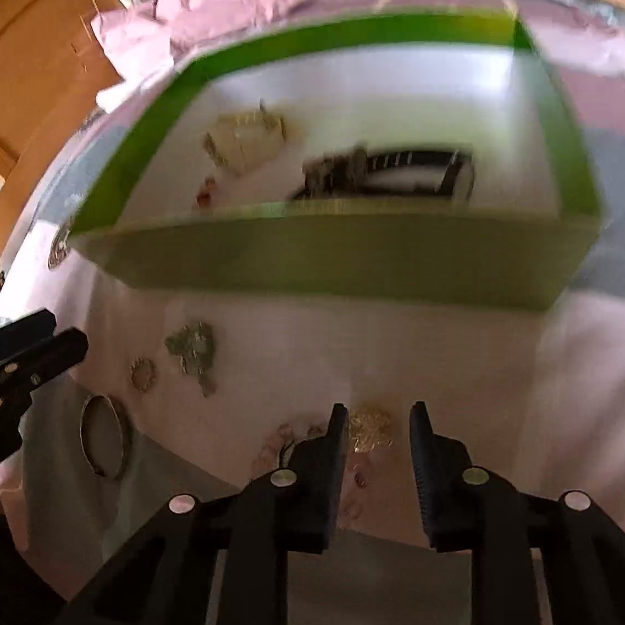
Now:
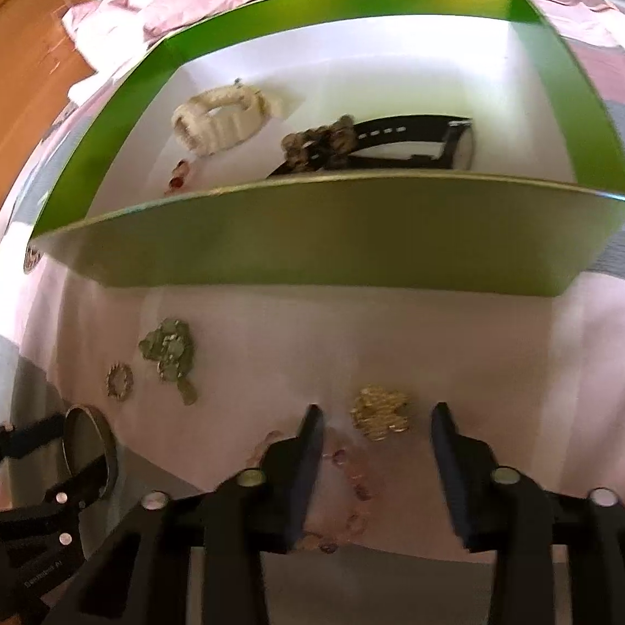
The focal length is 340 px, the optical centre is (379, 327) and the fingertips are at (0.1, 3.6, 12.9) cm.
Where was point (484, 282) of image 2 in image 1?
[478, 297]
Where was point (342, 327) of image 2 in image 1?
[350, 335]
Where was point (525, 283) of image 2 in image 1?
[514, 299]
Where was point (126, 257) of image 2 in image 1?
[153, 262]
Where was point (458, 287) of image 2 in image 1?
[455, 301]
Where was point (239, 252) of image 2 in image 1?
[260, 265]
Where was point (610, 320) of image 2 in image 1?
[593, 335]
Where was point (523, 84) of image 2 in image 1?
[522, 115]
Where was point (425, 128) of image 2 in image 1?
[430, 158]
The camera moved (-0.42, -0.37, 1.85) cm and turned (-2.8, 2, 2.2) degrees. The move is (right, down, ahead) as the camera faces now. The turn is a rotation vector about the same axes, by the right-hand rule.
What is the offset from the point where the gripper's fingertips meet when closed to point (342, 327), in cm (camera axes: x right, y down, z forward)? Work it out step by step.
In image 1: (350, 335)
Lens distortion: small
With the camera's turn undone = (350, 335) rotated by (2.8, -2, -2.2) degrees = (338, 320)
Parallax in y = 320 - 327 = -7 px, too small to triangulate
Depth by eye: about 14.2 cm
Right of the camera = (x - centre x) * depth / focal length = (342 - 379) * 14.2 / 340 = -1.5 cm
Down from the camera = (y - centre y) * depth / focal length = (327 - 327) * 14.2 / 340 = 0.0 cm
Offset = (right, down, depth) - fingertips = (-1.5, 0.0, 14.2) - (0.1, 3.6, 12.9) = (-1.6, -3.6, 1.3) cm
Between the fingers? no
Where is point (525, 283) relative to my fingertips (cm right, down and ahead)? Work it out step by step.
In image 1: (514, 299)
Lens distortion: too large to triangulate
Depth by eye: about 12.5 cm
Right of the camera: about 5.8 cm
Down from the camera: about -1.8 cm
Offset = (right, down, depth) - fingertips = (5.8, -1.8, 12.5) - (0.1, 3.6, 12.9) = (5.7, -5.4, -0.4) cm
Between the fingers? no
